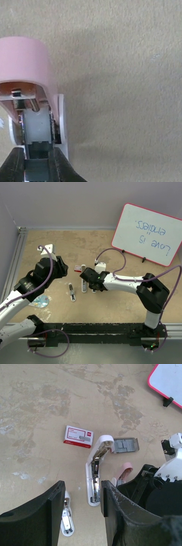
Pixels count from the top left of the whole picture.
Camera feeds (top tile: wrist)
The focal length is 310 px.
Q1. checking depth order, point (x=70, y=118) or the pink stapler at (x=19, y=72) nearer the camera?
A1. The pink stapler at (x=19, y=72)

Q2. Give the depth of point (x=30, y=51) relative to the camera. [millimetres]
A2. 99 millimetres

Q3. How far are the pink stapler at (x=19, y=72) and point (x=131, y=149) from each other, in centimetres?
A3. 10.1 centimetres

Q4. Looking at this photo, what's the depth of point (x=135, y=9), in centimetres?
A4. 16.4 centimetres

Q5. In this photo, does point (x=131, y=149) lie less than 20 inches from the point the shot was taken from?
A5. Yes

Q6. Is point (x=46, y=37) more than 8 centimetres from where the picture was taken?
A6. Yes

